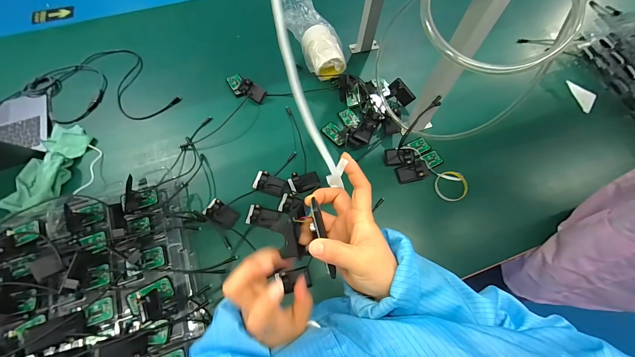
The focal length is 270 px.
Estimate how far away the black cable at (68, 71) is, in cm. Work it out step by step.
Edge pixels: (23, 88), (181, 100)
Actual size ≈ 48.0 cm
Apparent size = √((181 - 23)² + (100 - 88)²) = 158 px
Depth = focal length × actual size / apparent size = 270 × 48.0 / 158 = 82.0 cm
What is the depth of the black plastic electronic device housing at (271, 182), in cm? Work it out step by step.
Edge pixels: (255, 177), (289, 192)
Actual size ≈ 9.5 cm
Apparent size = √((289 - 255)² + (192 - 177)²) = 37 px
Depth = focal length × actual size / apparent size = 270 × 9.5 / 37 = 69.3 cm
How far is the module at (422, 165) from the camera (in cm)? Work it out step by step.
Edge pixels: (397, 181), (442, 159)
Actual size ≈ 13.4 cm
Apparent size = √((442 - 397)² + (181 - 159)²) = 50 px
Depth = focal length × actual size / apparent size = 270 × 13.4 / 50 = 72.4 cm
